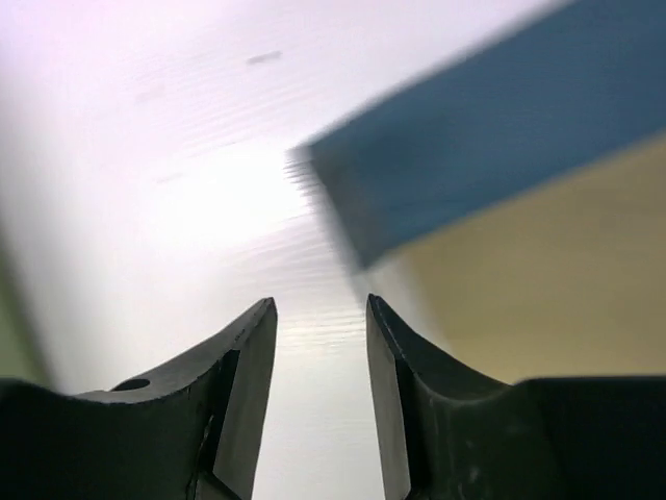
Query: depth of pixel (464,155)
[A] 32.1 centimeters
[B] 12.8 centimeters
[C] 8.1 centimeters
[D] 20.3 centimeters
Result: D
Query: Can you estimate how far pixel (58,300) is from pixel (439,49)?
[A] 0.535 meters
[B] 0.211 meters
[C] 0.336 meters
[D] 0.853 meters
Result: C
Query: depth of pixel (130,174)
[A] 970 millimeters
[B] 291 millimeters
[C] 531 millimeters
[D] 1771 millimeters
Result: B
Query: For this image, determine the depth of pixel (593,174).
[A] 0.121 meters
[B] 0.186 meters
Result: B
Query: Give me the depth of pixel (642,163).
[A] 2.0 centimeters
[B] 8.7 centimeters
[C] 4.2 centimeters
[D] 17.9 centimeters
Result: D
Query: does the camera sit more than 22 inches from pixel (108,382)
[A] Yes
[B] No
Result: B
